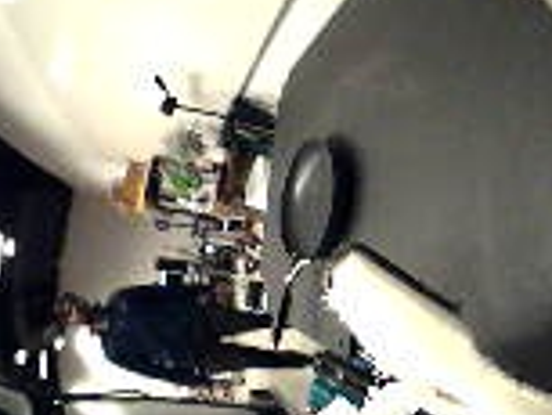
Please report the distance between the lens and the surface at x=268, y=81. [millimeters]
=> The depth is 1117 mm.
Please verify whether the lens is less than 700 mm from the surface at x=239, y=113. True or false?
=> False.
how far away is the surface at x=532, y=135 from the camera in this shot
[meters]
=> 0.184 m or so.
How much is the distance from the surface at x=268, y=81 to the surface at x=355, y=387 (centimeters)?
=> Roughly 112.4 cm.
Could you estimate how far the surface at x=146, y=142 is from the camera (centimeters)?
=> Approximately 208.9 cm.
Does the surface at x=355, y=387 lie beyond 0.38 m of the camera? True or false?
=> True.
